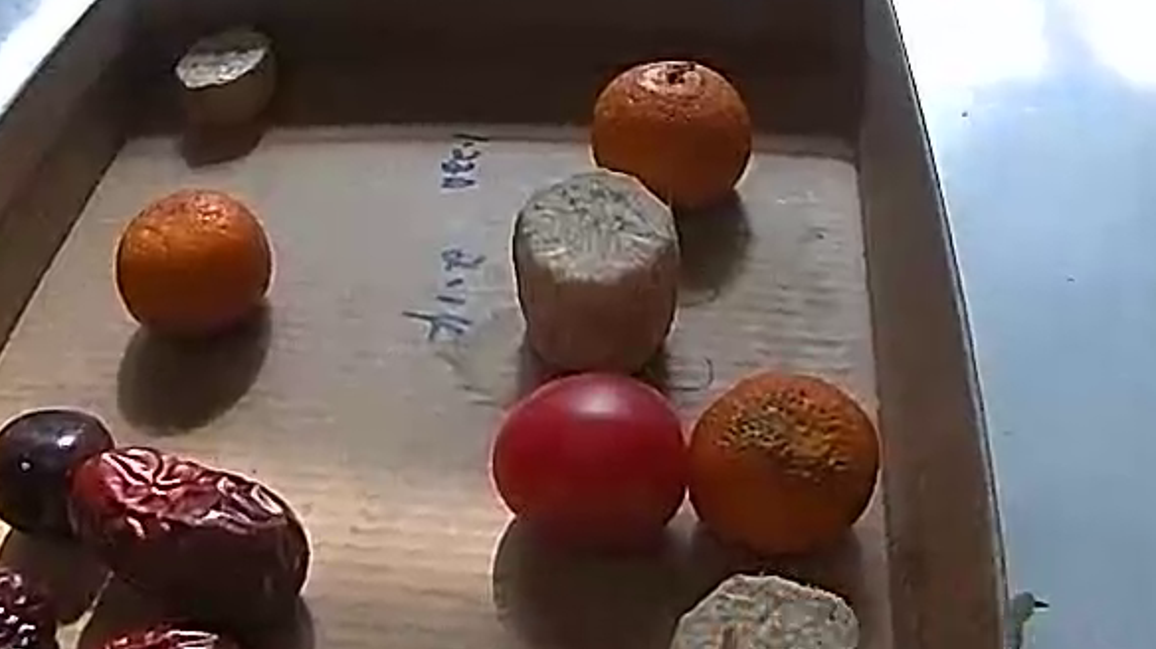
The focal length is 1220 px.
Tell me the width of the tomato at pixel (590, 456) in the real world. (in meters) about 0.033 m
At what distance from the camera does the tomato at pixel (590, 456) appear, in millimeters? about 196 mm
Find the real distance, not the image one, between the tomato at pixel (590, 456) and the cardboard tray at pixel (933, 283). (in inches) about 2.8 in
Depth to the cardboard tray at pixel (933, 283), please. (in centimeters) about 21.7 cm
